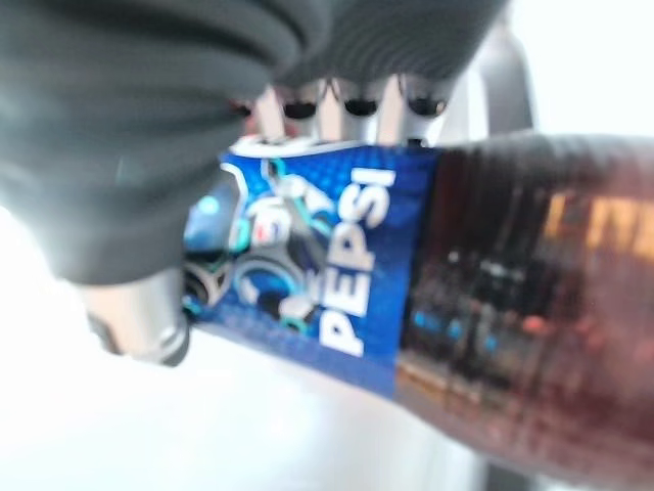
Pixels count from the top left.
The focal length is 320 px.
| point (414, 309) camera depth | 79 mm |
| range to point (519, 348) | 68 mm |
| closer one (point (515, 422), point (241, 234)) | point (515, 422) |
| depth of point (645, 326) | 60 mm |
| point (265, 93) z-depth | 63 mm |
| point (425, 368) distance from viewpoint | 79 mm |
